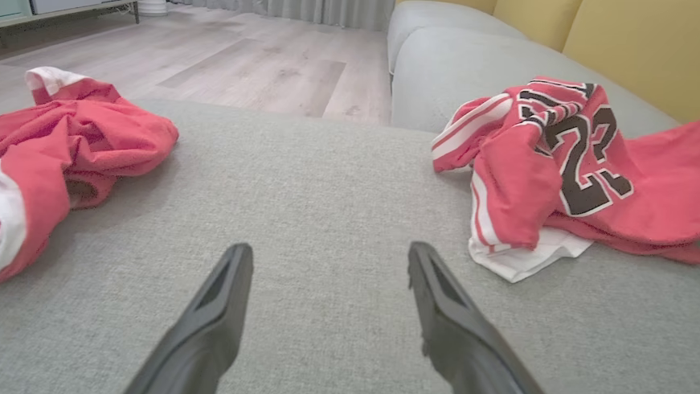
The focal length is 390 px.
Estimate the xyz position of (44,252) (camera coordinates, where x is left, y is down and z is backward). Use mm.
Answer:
(190, 34, -229)

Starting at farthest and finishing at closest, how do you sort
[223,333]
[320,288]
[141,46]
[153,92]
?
[141,46]
[153,92]
[320,288]
[223,333]

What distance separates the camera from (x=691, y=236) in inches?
11.36

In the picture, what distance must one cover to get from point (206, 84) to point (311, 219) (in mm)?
1623

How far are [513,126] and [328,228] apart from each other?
14.6 cm

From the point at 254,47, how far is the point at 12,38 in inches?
50.50

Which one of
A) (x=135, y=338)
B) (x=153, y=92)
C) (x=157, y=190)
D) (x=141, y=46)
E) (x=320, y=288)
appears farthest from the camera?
(x=141, y=46)

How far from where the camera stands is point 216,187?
1.011ft

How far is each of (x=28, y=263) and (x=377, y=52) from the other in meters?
2.76

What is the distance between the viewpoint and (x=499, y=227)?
252 millimetres

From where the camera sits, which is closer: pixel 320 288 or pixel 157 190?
pixel 320 288

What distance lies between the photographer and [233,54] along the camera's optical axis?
7.227 ft

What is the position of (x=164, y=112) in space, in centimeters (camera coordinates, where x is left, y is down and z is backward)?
(21.9, -9.9, -45.8)

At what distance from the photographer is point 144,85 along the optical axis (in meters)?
1.60

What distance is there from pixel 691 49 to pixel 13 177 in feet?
4.01

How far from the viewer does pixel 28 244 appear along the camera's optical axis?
0.635 ft

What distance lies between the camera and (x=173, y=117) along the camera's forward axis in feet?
1.45

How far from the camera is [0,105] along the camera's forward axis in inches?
49.96

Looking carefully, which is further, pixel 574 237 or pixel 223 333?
pixel 574 237

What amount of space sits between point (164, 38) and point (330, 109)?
4.466 ft

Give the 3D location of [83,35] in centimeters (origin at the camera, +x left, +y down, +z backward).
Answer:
(152.0, -92.3, -217.9)

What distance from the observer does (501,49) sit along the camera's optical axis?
1.15 meters
